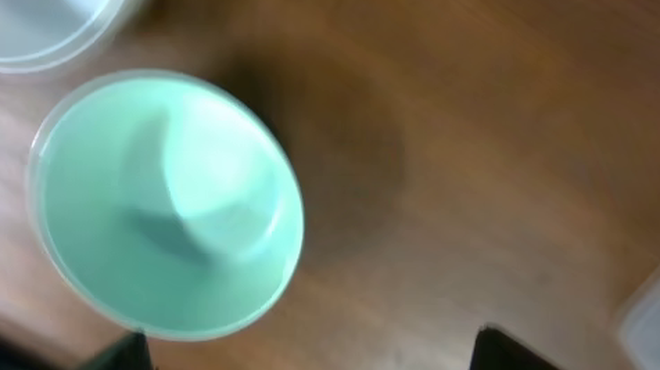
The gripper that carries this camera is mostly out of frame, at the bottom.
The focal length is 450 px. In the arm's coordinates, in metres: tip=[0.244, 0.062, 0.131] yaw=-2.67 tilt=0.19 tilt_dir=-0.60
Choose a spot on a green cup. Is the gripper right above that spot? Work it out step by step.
Green cup: at (167, 207)
Spot straight below the gripper: (341, 180)
Gap right in the picture: about -0.093 m
Gap up in the picture: about -0.017 m
Picture right, in the arm's axes = (cos(yaw), sin(yaw)) = (cos(-2.67), sin(-2.67)) = (-0.891, -0.454)
Picture up, in the arm's axes = (-sin(yaw), cos(yaw)) = (0.454, -0.891)
Move = gap right * picture right + gap up * picture up = -0.093 * (-0.891, -0.454) + (-0.017) * (0.454, -0.891) = (0.075, 0.057) m
New position = tip + move = (0.244, 0.062) + (0.075, 0.057) = (0.319, 0.119) m
Length of the move = sqrt(0.075^2 + 0.057^2) = 0.094 m
Lined up (within 0.02 m)? 0.094 >= 0.02, so no
